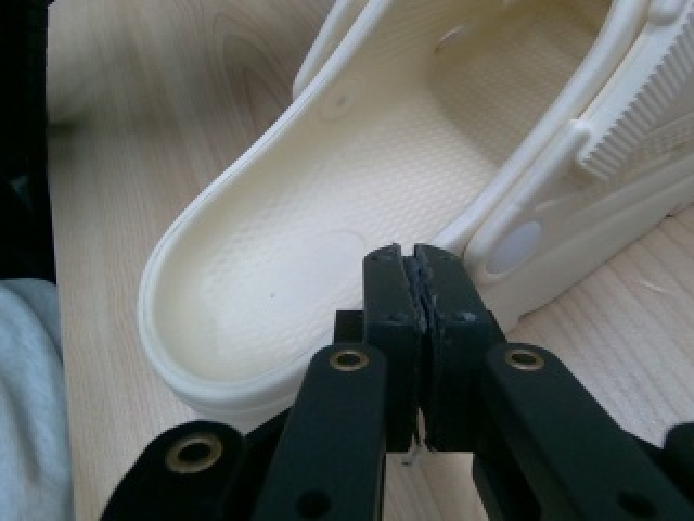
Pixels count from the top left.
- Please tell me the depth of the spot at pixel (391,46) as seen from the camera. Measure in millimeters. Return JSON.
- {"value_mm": 146}
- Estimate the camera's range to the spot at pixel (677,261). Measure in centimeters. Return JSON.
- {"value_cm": 14.5}
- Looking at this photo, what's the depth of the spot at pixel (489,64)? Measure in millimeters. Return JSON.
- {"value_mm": 181}
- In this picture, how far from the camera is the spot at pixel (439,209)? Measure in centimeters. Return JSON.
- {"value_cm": 16.4}
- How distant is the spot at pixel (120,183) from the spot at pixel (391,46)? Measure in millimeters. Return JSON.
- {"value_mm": 167}
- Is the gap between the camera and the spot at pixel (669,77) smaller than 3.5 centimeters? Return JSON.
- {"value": false}
